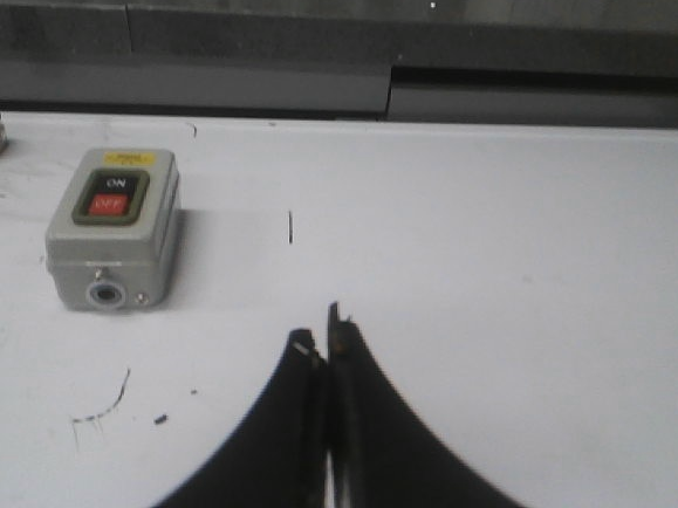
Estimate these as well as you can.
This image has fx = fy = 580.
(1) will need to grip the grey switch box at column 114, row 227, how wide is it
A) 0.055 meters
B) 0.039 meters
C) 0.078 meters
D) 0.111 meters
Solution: C
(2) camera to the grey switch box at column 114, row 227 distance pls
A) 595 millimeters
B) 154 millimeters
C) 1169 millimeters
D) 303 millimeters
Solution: D
